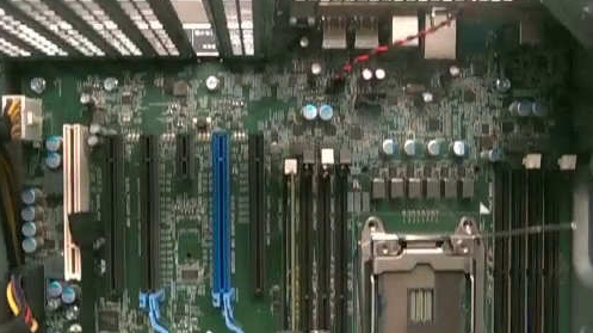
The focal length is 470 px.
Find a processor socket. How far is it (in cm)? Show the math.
Location: (419, 308)
Edge pixels: (366, 302), (483, 302)
Apparent size = 483 - 366 = 117 px
Real size: about 7.0 cm
Distance from the camera = focal length * real size / apparent size = 470 * 7.0 / 117 = 28.1 cm
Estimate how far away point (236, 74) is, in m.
0.271
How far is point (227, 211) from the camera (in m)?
0.267
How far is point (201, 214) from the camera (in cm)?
27.3
